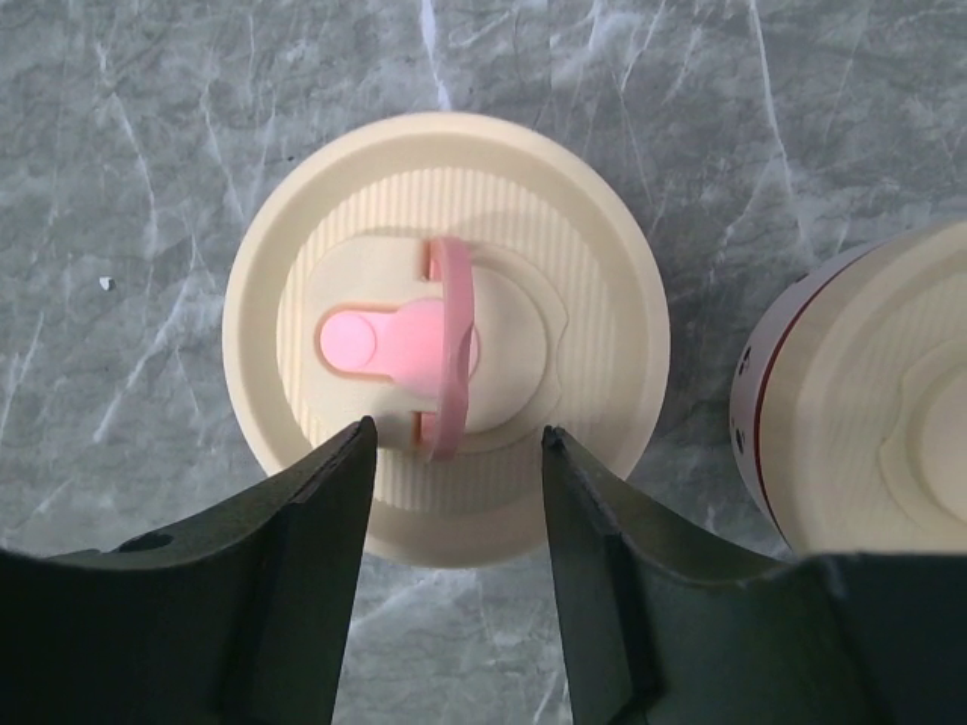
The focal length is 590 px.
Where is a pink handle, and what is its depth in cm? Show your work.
Pixel: (447, 252)
Edge pixels: (450, 457), (452, 238)
Size in the image = sqrt((452 - 450)^2 + (457 - 238)^2) = 219 px
Actual size ≈ 5.2 cm
Depth = focal length * actual size / size in the image = 590 * 5.2 / 219 = 14.0 cm
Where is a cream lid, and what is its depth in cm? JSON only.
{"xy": [861, 449], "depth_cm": 14.4}
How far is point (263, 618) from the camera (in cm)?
7.7
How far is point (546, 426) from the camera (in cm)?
14.6
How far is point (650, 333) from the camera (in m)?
0.140
